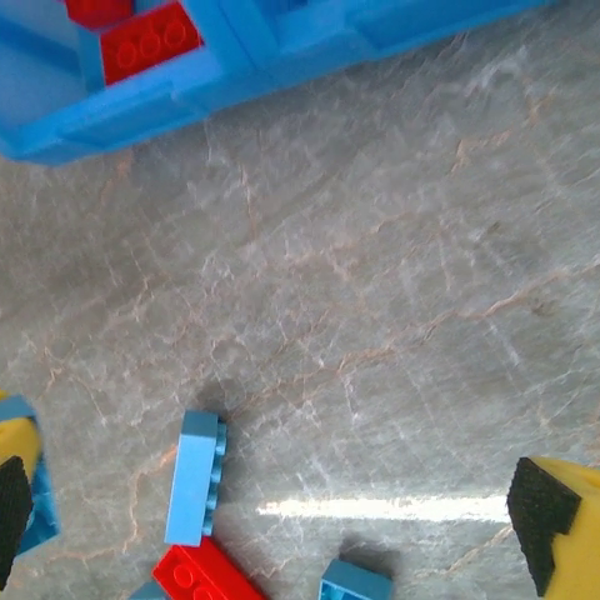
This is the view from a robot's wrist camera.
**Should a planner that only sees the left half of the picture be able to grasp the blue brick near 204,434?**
Yes.

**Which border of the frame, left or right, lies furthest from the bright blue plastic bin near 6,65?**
Right.

